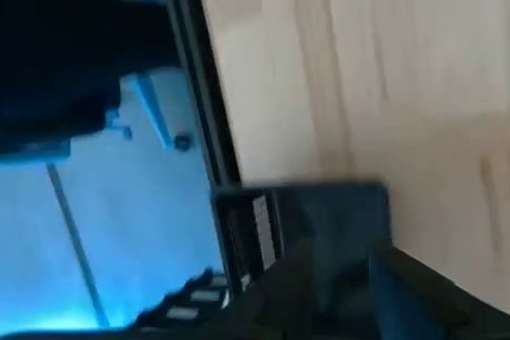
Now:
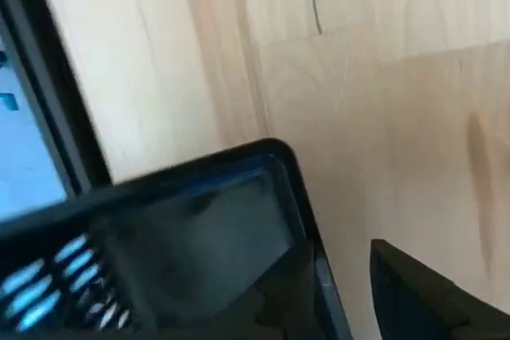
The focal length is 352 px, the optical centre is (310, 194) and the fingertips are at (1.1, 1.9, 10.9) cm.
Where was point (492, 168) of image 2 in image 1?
[498, 191]
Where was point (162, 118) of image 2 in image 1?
[283, 146]
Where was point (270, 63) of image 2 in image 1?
[355, 117]
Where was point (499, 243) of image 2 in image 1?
[505, 242]
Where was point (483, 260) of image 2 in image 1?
[494, 254]
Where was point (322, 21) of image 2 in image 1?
[388, 92]
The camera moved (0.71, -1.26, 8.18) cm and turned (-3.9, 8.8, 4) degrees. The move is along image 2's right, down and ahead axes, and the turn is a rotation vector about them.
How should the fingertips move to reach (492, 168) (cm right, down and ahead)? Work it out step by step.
In image 1: (498, 191)
Lens distortion: small
Corrected for the turn = (498, 191) rotated by (3.9, -8.8, -4) degrees = (433, 157)
Disparity in x = 433 - 492 = -59 px
Pixels from centre = 433 - 310 = 123 px
Depth = (focal length * move right - pixels from centre * move ahead) / disparity = (352 * 0.71 - 123 * 8.18) / (-59) = (249.92 - 1006.14) / (-59) = -756.22 / (-59) = 12.8 cm
Right of the camera = (x - centre x) * depth / focal length = (492 - 310) * 12.8 / 352 = 6.6 cm
Down from the camera = (y - centre y) * depth / focal length = (168 - 194) * 12.8 / 352 = -0.9 cm
From the fingertips = (right, down, depth) - fingertips = (6.6, -0.9, 12.8) - (1.1, 1.9, 10.9) = (5.5, -2.8, 1.9) cm
Would closing now pinch that exact spot? no
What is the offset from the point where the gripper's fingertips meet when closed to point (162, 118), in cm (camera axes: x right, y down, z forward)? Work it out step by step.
In image 1: (283, 146)
Lens distortion: small
Corrected for the turn = (283, 146) rotated by (3.9, -8.8, -4) degrees = (223, 124)
Disparity in x = 223 - 162 = 61 px
Pixels from centre = 223 - 310 = -87 px
Depth = (focal length * move right - pixels from centre * move ahead) / disparity = (352 * 0.71 - (-87) * 8.18) / 61 = (249.92 - (-711.66)) / 61 = 961.58 / 61 = 15.8 cm
Right of the camera = (x - centre x) * depth / focal length = (162 - 310) * 15.8 / 352 = -6.6 cm
Down from the camera = (y - centre y) * depth / focal length = (118 - 194) * 15.8 / 352 = -3.4 cm
From the fingertips = (right, down, depth) - fingertips = (-6.6, -3.4, 15.8) - (1.1, 1.9, 10.9) = (-7.7, -5.3, 4.9) cm
Would closing now pinch that exact spot? no
